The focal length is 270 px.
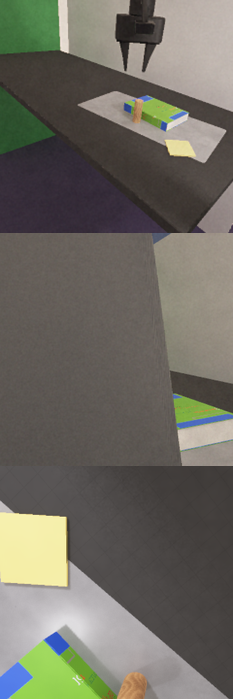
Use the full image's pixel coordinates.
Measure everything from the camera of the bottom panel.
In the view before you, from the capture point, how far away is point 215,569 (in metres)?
0.288

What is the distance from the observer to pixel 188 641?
0.300 meters

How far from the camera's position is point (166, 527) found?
295mm

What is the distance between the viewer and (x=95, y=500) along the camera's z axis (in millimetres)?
308

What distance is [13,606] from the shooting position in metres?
0.337

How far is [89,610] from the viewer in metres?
0.320

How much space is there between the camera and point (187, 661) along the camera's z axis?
0.303m
